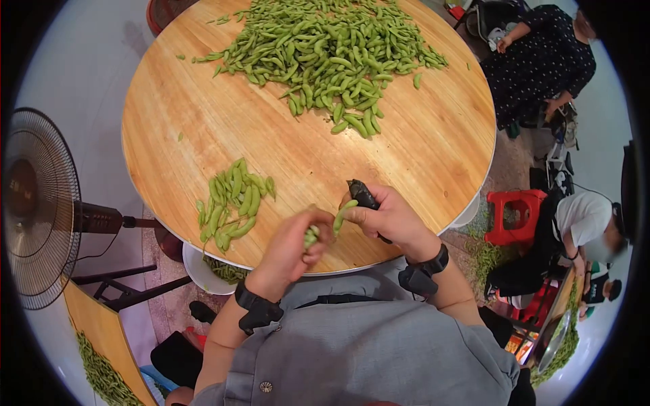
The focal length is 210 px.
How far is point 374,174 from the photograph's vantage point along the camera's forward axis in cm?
36.2

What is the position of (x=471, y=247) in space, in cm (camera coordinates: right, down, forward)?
(103.2, 36.6, 113.1)

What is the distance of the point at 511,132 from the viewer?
128.6 cm

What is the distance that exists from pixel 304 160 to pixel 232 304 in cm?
26.5

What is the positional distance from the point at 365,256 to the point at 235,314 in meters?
0.231

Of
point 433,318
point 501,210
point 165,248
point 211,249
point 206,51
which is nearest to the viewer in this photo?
point 433,318

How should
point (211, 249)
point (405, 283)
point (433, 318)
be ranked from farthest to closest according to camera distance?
point (211, 249), point (405, 283), point (433, 318)

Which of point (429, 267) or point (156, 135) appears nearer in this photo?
point (429, 267)

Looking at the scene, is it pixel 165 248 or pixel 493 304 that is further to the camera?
pixel 493 304

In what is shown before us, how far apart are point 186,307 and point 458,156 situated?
153.6 centimetres

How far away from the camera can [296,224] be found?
0.262m

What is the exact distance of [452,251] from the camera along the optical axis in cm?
110.9

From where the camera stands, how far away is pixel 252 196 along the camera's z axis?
333mm

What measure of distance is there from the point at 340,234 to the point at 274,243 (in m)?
0.125

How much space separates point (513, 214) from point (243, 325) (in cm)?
197.1

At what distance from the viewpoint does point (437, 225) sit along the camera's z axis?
1.168ft

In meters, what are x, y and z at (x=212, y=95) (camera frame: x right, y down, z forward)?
(-0.234, -0.212, 0.366)

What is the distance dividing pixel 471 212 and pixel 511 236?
0.584 metres

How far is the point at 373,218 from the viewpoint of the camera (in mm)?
249

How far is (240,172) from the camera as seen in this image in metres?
0.341

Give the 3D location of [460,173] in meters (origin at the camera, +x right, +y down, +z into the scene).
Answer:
(0.302, -0.046, 0.378)

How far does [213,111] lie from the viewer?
361 millimetres

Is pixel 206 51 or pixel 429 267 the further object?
pixel 206 51
